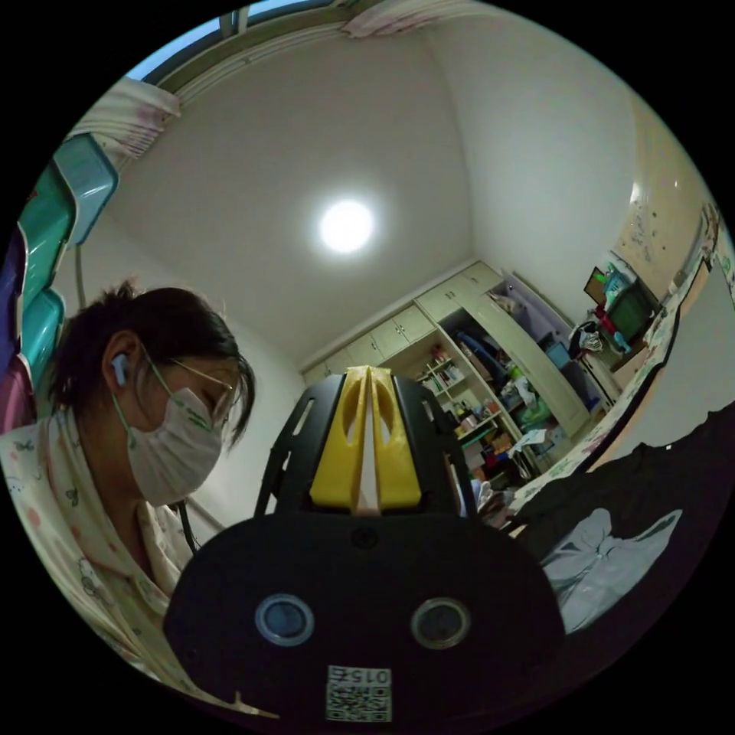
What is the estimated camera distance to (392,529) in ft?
0.15

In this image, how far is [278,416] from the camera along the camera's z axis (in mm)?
2371

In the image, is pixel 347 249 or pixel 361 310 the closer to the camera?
pixel 347 249

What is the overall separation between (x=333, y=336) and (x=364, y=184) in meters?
2.36

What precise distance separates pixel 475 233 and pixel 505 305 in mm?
1310

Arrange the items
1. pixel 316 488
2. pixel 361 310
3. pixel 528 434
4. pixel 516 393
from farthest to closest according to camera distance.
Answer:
pixel 361 310
pixel 516 393
pixel 528 434
pixel 316 488

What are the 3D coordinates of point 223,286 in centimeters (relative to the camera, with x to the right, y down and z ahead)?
(-177.9, -106.5, 224.3)

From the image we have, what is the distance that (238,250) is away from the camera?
200.4 centimetres

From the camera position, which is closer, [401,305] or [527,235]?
[527,235]

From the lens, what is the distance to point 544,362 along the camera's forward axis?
2.21 m

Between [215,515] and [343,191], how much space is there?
3139 mm

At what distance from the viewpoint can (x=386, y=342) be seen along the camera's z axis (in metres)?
3.28

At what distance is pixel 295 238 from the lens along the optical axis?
7.127ft

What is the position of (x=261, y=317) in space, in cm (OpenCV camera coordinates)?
(-148.4, -77.3, 281.1)

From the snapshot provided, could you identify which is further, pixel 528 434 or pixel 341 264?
pixel 341 264

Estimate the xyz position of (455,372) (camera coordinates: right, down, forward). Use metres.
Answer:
(1.370, 0.012, 3.121)

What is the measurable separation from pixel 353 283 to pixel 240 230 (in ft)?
5.50

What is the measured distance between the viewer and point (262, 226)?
1915 mm

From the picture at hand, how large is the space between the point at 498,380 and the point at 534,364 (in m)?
0.52

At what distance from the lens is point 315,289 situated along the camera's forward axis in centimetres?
281.3

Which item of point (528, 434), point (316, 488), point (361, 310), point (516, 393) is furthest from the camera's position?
point (361, 310)

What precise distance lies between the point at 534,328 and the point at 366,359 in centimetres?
260.0

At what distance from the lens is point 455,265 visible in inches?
129.83
